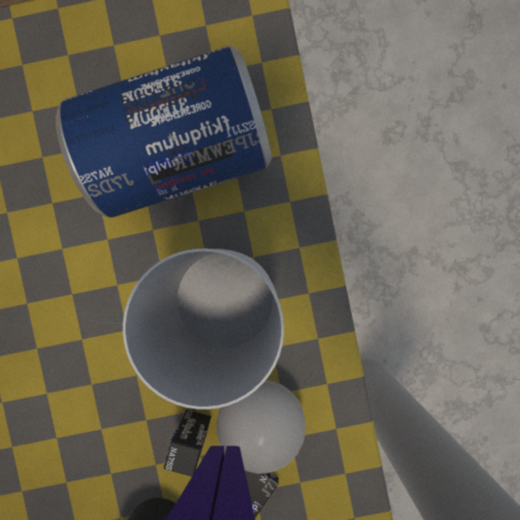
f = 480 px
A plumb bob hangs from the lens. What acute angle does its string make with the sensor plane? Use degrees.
88
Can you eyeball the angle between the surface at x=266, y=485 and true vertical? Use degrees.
89
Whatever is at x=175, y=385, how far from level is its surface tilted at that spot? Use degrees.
90
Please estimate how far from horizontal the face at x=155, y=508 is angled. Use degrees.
87
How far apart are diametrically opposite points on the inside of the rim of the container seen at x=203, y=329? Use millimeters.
69
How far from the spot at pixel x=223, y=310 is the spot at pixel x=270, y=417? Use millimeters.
79
